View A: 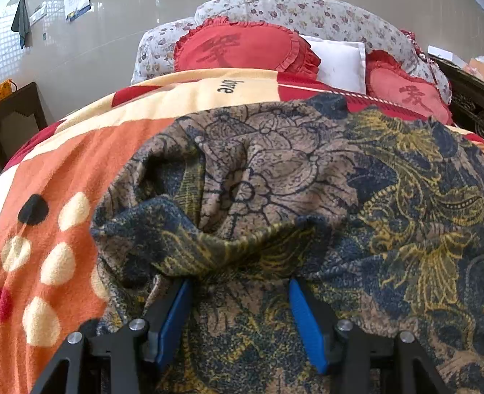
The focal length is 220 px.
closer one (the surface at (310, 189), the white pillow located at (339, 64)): The surface at (310, 189)
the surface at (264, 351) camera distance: 8 cm
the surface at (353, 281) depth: 10 cm
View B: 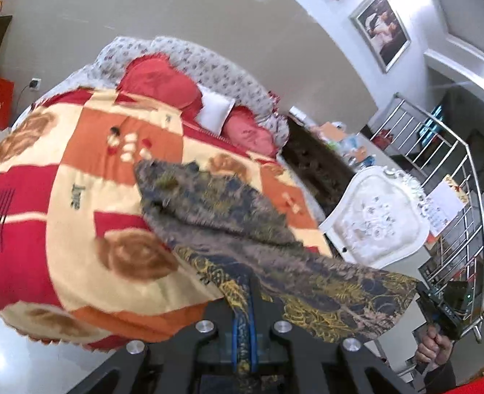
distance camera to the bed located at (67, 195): 27 cm
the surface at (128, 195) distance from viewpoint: 38 cm
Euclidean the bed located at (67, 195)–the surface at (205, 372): 34 cm
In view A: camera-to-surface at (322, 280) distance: 10 cm
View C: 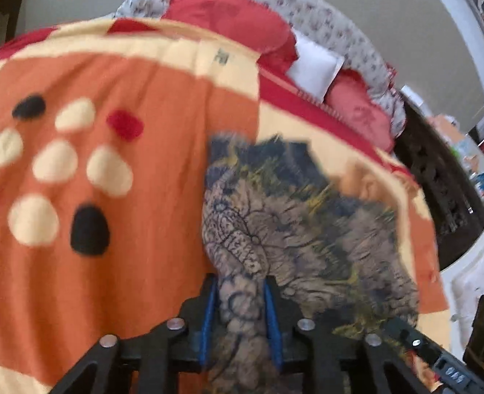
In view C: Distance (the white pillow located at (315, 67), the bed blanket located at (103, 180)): 72 cm
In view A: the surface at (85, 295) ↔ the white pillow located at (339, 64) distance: 72 cm
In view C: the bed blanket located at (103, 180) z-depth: 12 cm
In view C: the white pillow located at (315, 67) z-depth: 61 cm
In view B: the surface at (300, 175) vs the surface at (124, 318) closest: The surface at (124, 318)
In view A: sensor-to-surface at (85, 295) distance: 9 cm
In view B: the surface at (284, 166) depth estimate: 151 cm
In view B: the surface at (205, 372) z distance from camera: 6 cm
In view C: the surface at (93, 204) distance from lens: 11 cm
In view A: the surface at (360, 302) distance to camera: 9 cm
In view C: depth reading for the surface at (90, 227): 10 cm
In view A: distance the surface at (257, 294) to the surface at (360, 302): 5 cm
